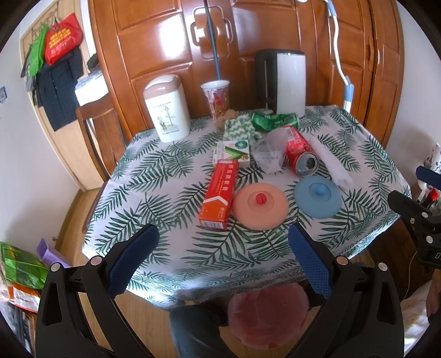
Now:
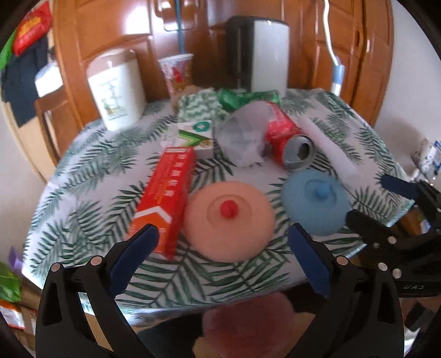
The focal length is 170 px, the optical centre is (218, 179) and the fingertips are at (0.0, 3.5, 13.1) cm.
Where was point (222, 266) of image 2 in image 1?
[256, 232]
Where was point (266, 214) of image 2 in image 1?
[283, 203]
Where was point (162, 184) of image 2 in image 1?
[219, 183]
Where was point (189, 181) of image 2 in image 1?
[235, 182]
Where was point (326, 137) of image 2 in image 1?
[329, 153]
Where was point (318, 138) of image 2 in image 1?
[321, 154]
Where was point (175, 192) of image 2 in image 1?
[228, 188]
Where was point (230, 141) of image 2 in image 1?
[261, 157]
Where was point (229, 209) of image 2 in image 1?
[261, 199]
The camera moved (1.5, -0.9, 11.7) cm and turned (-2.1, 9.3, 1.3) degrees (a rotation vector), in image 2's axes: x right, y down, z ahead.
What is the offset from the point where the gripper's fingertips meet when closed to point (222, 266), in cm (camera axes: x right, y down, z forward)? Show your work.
In image 1: (256, 232)
Lens distortion: too large to triangulate
Depth by eye ≈ 14.4 cm
Right of the camera ≈ 0.4 cm
Down from the camera ≈ 8.1 cm
Offset = (right, down, depth) - fingertips = (0.4, 8.1, 14.4) - (0.0, 3.5, 13.1) = (0.4, 4.6, 1.3) cm
Between the fingers? no
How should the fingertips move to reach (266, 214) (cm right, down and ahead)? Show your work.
In image 1: (283, 203)
Lens distortion: small
With the camera's turn undone = (283, 203) rotated by (2.1, -9.3, -1.3) degrees = (253, 195)
Shift in y = 195 - 214 = -19 px
Pixels from centre = 195 - 179 = 16 px
Depth = (focal length * move down - pixels from centre * move ahead) / shift = (170 * (-0.9) - 16 * 11.7) / (-19) = (-153 - 187.2) / (-19) = -340.2 / (-19) = 17.9 cm
Right of the camera ≈ 5.2 cm
Down from the camera ≈ 3.8 cm
Offset = (right, down, depth) - fingertips = (5.2, 3.8, 17.9) - (0.0, 3.5, 13.1) = (5.2, 0.3, 4.8) cm
Between the fingers? no
